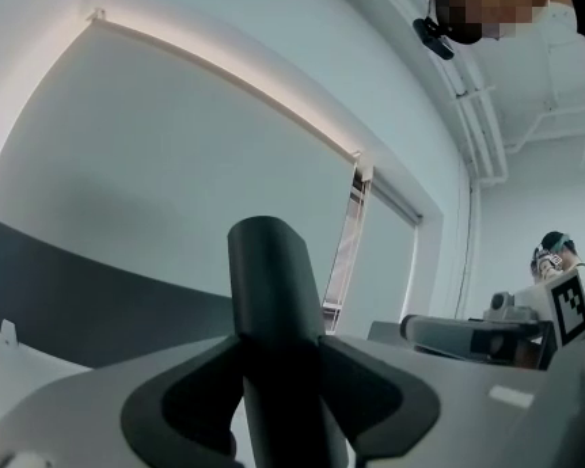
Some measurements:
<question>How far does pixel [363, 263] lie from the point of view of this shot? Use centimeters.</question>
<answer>Depth: 106.6 cm.</answer>
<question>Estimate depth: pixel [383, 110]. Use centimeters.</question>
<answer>Its depth is about 94.1 cm.</answer>
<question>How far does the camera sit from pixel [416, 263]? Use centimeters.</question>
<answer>About 142.2 cm from the camera.</answer>
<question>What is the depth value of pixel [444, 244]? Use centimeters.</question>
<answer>Depth: 138.5 cm.</answer>
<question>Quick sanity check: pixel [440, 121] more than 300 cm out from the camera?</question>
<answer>No</answer>
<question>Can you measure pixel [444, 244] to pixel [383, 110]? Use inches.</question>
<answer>I'd say 43.3 in.</answer>
